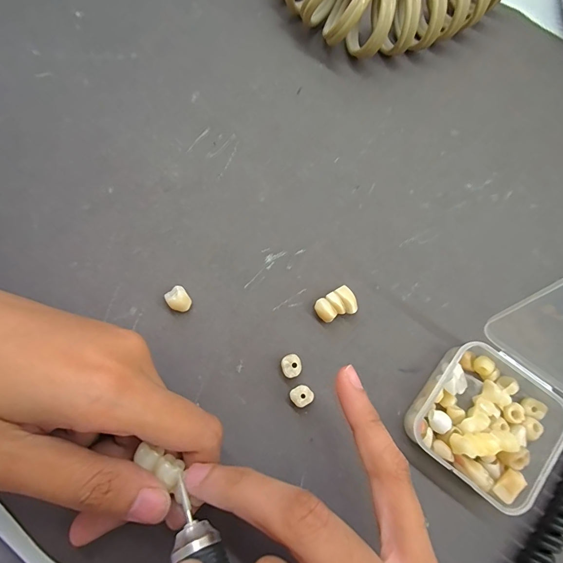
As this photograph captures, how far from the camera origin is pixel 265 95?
0.679 feet

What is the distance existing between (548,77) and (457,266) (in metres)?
0.141

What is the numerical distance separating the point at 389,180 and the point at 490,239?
2.51 inches

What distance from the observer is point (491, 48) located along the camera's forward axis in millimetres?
214

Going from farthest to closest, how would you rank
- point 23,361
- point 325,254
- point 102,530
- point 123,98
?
point 123,98, point 325,254, point 102,530, point 23,361

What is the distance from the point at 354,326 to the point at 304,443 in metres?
0.061

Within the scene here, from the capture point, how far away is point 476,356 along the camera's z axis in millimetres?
165

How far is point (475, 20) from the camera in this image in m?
0.204

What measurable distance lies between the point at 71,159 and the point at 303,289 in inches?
5.82

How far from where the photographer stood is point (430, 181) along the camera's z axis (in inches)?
7.66

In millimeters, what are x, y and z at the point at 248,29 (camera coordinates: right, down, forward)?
(-21, -160, 220)

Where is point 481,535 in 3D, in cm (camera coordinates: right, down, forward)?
(8.9, 11.3, 15.4)

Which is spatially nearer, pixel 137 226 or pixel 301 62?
pixel 137 226

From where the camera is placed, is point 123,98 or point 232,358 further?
point 123,98

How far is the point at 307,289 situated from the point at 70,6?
231mm

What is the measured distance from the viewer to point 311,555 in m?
0.095

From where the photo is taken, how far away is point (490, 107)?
20.8 centimetres

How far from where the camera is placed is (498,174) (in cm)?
19.8

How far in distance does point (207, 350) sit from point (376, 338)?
8.4 cm

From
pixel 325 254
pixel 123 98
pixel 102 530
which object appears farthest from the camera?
pixel 123 98

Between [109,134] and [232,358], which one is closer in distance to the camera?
[232,358]

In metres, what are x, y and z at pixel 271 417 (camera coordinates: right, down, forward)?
(-0.005, 0.065, 0.165)

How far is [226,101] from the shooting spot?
0.204 meters
